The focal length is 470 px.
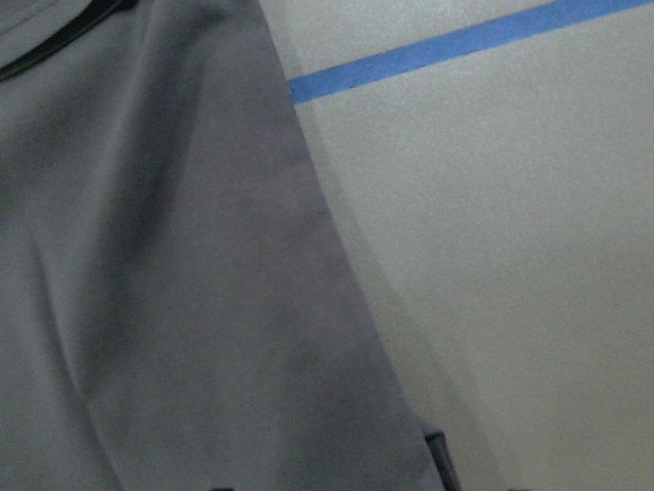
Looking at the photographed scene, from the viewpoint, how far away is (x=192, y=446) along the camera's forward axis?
6.85 inches

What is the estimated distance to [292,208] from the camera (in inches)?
7.02

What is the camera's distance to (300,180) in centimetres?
17.9

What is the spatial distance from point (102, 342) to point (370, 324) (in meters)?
0.104

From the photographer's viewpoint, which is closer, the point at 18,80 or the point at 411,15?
the point at 411,15

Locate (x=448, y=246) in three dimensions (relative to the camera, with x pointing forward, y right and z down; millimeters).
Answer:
(167, 42, 1)

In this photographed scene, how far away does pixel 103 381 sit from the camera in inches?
7.13

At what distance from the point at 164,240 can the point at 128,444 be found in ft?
0.256

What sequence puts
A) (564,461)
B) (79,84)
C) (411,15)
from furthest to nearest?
1. (79,84)
2. (411,15)
3. (564,461)

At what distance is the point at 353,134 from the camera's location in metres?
0.177

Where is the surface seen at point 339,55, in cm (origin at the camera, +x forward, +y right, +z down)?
(18.1, 0.4, -7.2)

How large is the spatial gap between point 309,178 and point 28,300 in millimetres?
126

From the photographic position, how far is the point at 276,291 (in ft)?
0.575

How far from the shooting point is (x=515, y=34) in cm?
17.0

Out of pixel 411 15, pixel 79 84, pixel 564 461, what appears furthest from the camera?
pixel 79 84

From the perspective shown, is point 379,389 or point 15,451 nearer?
point 379,389

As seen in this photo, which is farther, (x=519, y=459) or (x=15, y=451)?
(x=15, y=451)

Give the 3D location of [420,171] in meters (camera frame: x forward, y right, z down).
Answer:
(0.171, 0.033, -0.026)

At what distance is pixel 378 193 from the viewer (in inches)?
6.82

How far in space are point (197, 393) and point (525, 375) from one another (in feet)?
0.383

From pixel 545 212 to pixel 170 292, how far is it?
14.0cm

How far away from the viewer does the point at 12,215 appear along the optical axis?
0.648 feet
